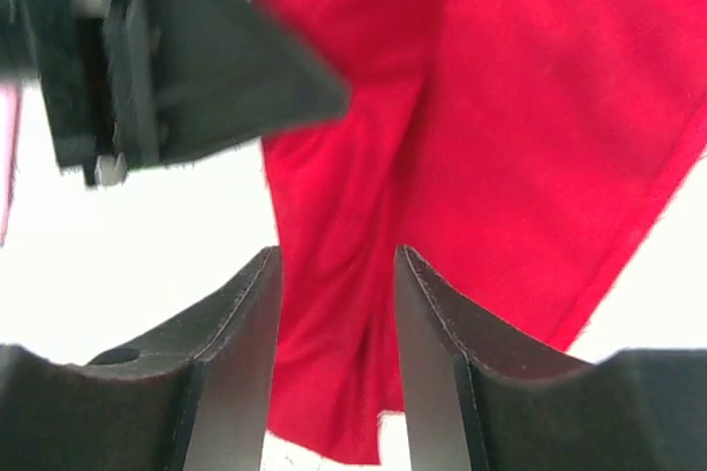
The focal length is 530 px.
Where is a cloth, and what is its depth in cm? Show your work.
Pixel: (544, 57)
Endpoints: (265, 162), (692, 162)
Apparent span = 692 - 265 = 427 px
Physical span ≈ 16.1 cm
Depth = focal length × physical span / apparent span = 530 × 16.1 / 427 = 20.0 cm
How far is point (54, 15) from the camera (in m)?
0.119
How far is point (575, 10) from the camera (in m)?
0.191
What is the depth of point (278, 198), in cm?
21.5
